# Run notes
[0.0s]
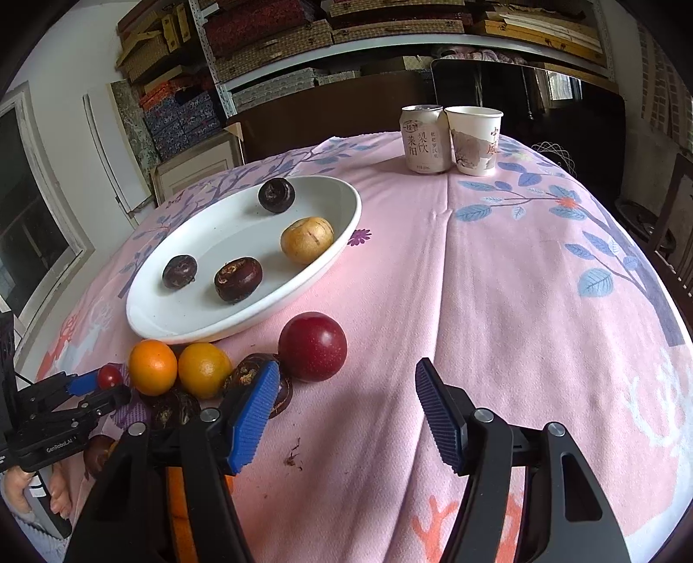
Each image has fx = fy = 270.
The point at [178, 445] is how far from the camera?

The point at [178, 445] sits about 0.061m away.

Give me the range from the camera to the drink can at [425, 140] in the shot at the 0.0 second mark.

0.280m or so.

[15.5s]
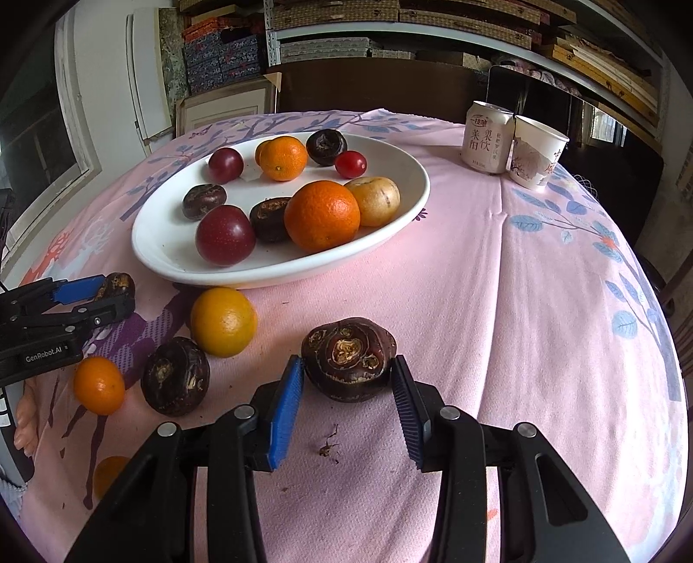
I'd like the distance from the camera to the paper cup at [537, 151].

About 0.217m from the camera.

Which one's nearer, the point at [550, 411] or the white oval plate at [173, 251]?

The point at [550, 411] is the nearer one.

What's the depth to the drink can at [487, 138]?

Somewhere near 0.249m.

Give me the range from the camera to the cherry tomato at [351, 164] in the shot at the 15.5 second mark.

That's 0.230m.

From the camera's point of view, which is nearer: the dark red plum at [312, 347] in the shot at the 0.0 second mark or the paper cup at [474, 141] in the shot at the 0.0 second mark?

The closer one is the dark red plum.

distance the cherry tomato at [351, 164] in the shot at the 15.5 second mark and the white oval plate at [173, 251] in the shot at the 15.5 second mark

Estimated: 0.175m.

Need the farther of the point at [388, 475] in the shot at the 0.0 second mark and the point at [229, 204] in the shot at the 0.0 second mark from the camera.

The more distant is the point at [229, 204] in the shot at the 0.0 second mark.

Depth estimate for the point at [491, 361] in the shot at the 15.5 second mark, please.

0.127m, roughly.

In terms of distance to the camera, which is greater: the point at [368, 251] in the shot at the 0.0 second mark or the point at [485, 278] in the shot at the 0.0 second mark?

The point at [368, 251] in the shot at the 0.0 second mark sits farther back.

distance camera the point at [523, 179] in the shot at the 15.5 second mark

The point at [523, 179] in the shot at the 15.5 second mark sits about 0.256m away.

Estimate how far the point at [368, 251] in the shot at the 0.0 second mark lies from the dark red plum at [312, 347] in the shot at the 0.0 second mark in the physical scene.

~0.116m

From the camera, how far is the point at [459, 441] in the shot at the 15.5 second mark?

It's 0.061m away.

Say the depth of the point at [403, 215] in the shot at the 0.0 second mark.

Looks like 0.252m.

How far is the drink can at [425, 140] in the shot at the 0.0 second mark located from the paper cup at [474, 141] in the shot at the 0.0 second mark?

Close to 0.062m.

